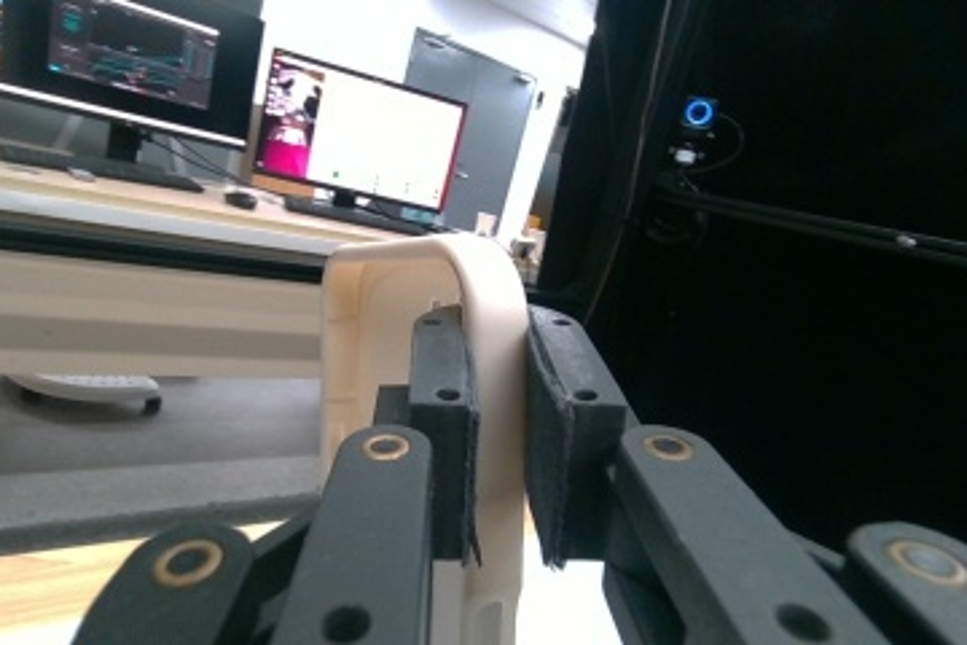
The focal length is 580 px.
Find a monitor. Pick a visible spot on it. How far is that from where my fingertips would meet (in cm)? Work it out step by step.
Where the fingertips would meet: at (483, 360), depth ≈ 11.4 cm
Monitor: at (358, 135), depth ≈ 177.5 cm
Forward = object depth - fingertip depth = 177.5 - 11.4 = 166.1 cm
Right of the fingertips ≈ -24.1 cm
Down from the fingertips ≈ -57.5 cm
Distance = √(forward² + right² + down²) = √(166.1² + (-24.1)² + (-57.5)²) = 177.4 cm
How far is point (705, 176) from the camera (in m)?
1.487
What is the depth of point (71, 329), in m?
1.265
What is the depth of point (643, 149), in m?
1.429
